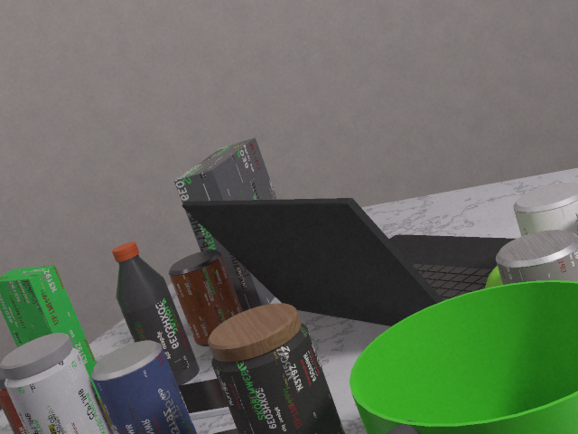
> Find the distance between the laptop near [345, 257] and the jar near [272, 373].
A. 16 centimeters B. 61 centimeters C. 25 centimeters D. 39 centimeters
C. 25 centimeters
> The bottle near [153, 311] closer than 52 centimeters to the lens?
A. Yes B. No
B. No
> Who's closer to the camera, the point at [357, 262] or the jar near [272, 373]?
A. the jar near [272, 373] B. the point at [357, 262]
A. the jar near [272, 373]
